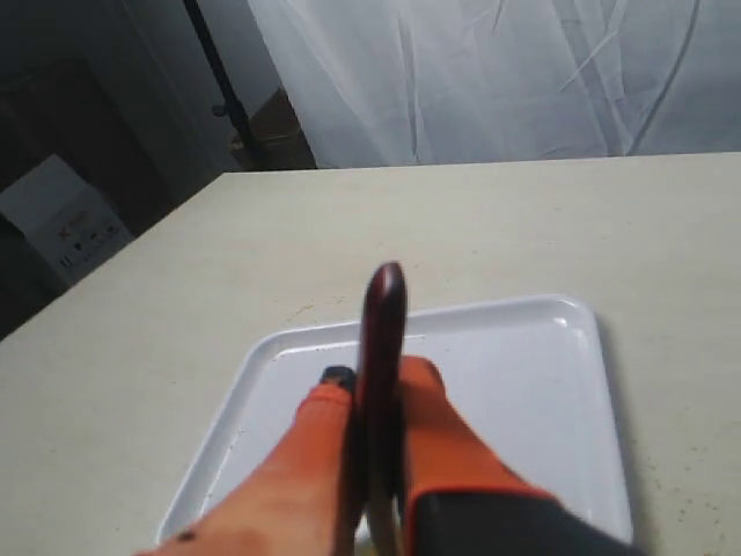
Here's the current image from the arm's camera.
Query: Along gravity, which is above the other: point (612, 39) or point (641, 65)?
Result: point (612, 39)
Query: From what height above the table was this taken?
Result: 272 mm
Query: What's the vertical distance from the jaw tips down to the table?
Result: 184 mm
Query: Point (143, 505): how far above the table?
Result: 0 mm
